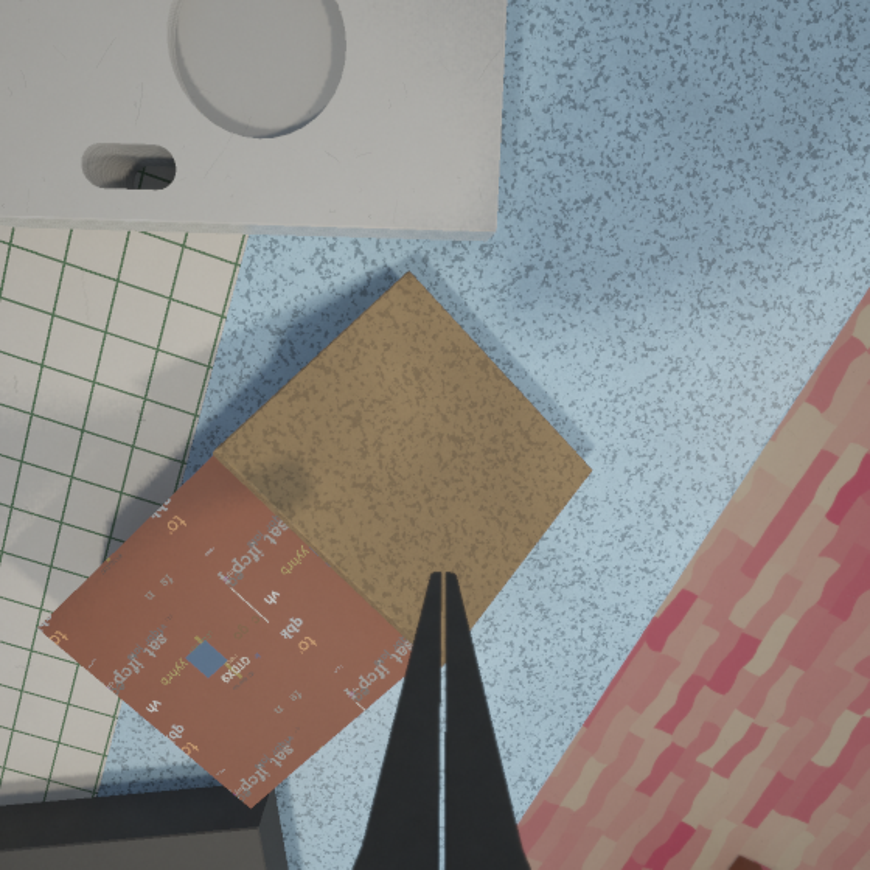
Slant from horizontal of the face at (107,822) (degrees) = 90
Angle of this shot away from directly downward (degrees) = 12
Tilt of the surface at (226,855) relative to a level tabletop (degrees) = 0
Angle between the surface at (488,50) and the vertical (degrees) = 90
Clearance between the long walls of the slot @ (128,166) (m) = 0.011
